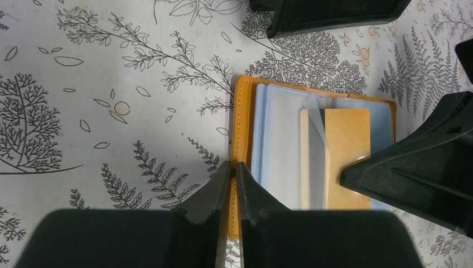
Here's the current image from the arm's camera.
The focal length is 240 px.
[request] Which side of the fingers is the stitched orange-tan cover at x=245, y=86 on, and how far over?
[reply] right 0.007 m
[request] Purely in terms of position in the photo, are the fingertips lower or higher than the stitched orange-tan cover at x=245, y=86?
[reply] lower
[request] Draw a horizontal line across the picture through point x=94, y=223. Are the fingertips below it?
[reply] no
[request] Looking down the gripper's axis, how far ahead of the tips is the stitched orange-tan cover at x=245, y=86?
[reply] 0.041 m
